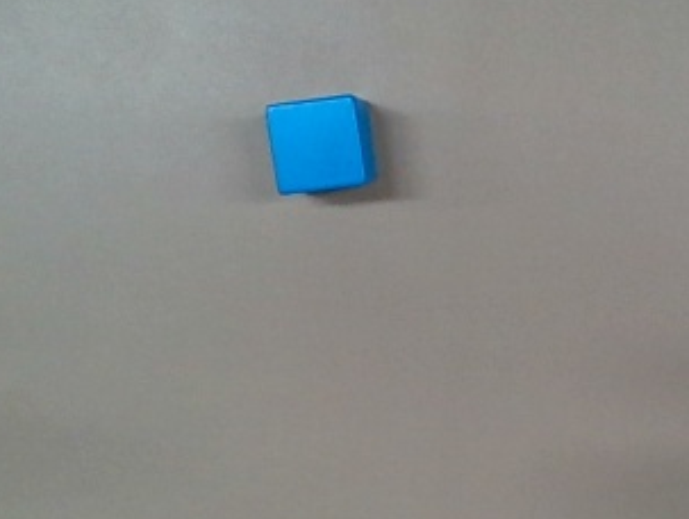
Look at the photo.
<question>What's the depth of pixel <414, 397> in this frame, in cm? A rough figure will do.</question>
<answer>55 centimetres</answer>
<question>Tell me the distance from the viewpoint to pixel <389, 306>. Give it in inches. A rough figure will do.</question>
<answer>21 inches</answer>
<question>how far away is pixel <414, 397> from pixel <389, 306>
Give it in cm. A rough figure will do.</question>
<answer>6 centimetres</answer>
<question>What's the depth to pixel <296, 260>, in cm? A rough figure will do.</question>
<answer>55 centimetres</answer>
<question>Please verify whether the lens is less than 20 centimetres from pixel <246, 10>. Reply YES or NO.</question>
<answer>NO</answer>
